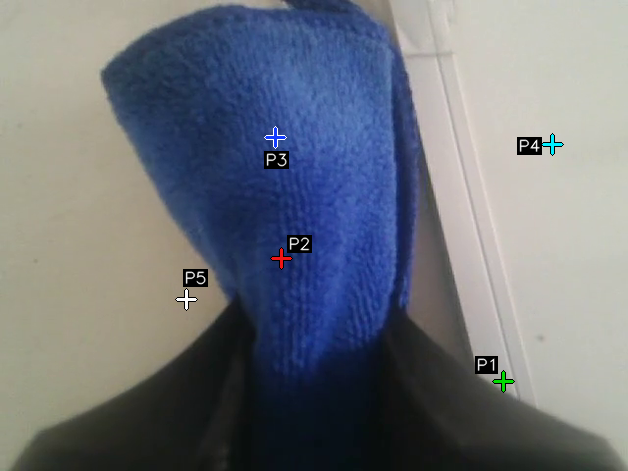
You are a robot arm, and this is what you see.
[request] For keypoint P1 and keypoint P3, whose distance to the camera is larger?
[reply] keypoint P1
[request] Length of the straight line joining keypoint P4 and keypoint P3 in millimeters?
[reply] 93
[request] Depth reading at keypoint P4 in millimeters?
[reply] 142
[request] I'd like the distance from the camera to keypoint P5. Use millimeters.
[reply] 149
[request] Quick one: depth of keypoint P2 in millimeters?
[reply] 91
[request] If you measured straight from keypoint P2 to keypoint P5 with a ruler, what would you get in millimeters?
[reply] 70
